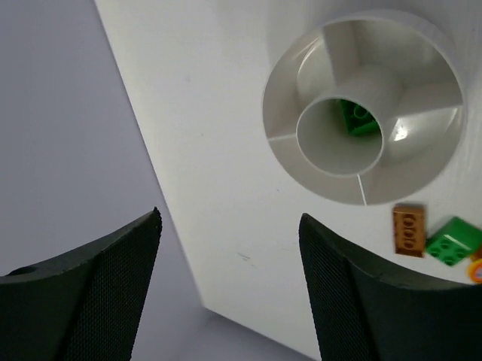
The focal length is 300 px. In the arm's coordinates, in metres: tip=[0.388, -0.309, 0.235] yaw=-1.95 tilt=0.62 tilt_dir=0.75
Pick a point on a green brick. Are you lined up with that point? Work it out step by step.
Green brick: at (358, 119)
Spot straight below the gripper: (327, 120)
Error right in the picture ≈ 0.022 m
Error up in the picture ≈ 0.003 m
Picture right, in the arm's axes = (cos(yaw), sin(yaw)) = (cos(-1.95), sin(-1.95)) = (-0.370, -0.929)
Picture up, in the arm's axes = (-sin(yaw), cos(yaw)) = (0.929, -0.370)
Move = error right × picture right + error up × picture up = 0.022 × (-0.370, -0.929) + 0.003 × (0.929, -0.370) = (-0.005, -0.022) m
Goal = tip + move = (0.388, -0.309) + (-0.005, -0.022) = (0.383, -0.331) m
Distance to move = √((-0.005)² + (-0.022)²) = 0.023 m
Lined up (within 0.02 m)? 0.023 ≥ 0.02, so no
